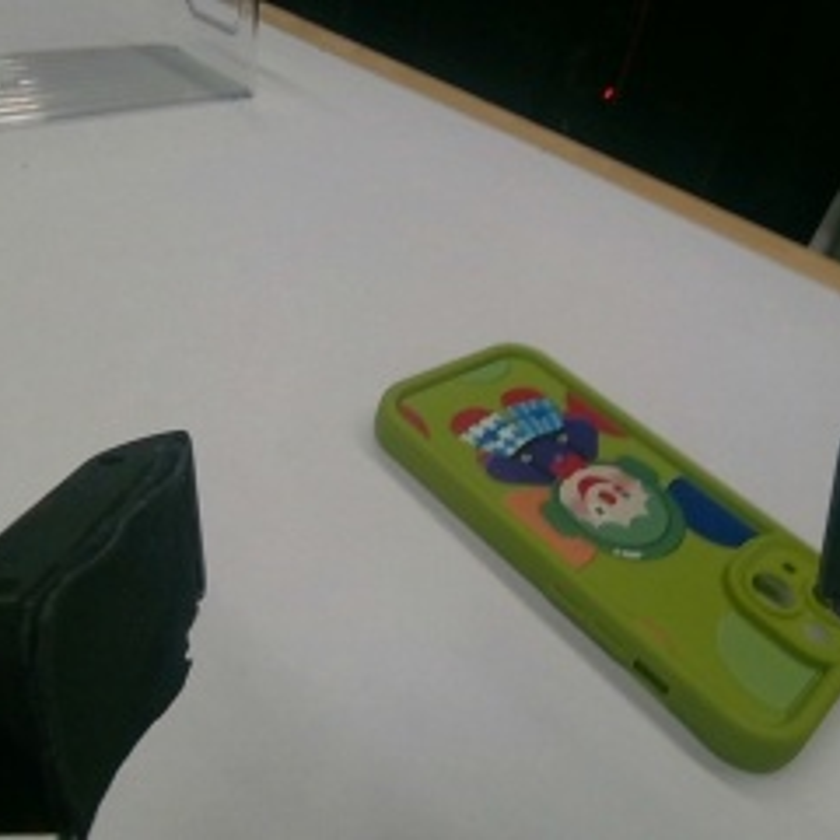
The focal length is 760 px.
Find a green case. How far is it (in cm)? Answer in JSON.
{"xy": [659, 558], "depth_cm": 20.8}
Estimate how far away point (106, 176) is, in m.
0.34
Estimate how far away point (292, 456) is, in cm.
23.0
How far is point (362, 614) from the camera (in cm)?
19.2
